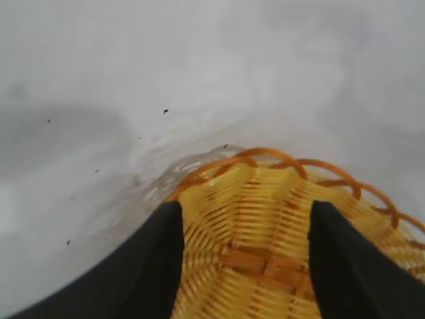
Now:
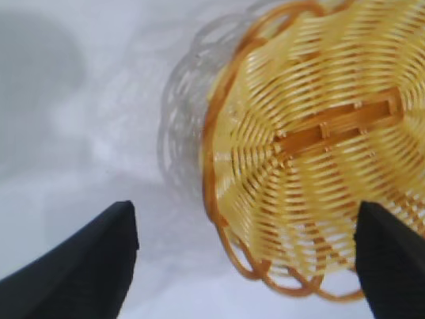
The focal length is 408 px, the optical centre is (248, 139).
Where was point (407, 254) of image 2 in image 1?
on the gripper
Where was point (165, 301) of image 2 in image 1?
out of view
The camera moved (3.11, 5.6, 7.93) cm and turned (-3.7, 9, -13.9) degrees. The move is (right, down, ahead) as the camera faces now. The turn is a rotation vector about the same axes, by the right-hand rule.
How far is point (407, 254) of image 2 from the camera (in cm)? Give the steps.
Same point in image 1: it moves with the camera, so can't triangulate
Depth by eye ≈ 9.3 cm
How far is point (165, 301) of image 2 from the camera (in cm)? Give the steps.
Same point in image 1: out of view, so can't triangulate
Depth by eye ≈ 19.0 cm
